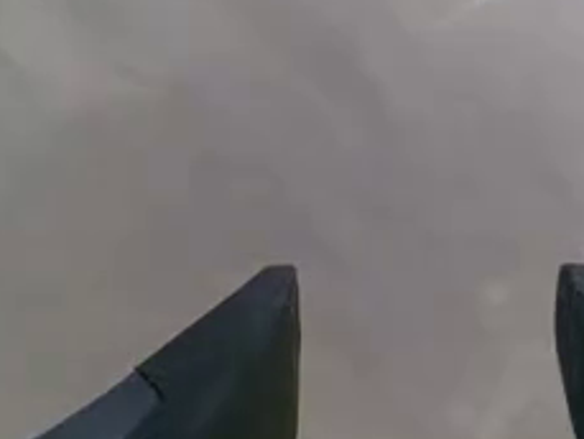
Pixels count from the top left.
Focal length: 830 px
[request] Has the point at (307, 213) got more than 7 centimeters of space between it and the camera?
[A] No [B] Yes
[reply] B
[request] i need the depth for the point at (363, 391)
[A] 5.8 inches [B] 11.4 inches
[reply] A
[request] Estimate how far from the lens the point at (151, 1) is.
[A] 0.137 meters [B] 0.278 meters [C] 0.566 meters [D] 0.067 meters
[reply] A
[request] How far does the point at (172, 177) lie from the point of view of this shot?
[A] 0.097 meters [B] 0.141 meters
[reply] B
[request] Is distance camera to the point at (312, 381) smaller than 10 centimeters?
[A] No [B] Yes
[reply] A
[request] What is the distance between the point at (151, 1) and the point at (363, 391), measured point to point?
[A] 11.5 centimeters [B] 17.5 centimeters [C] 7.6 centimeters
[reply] C
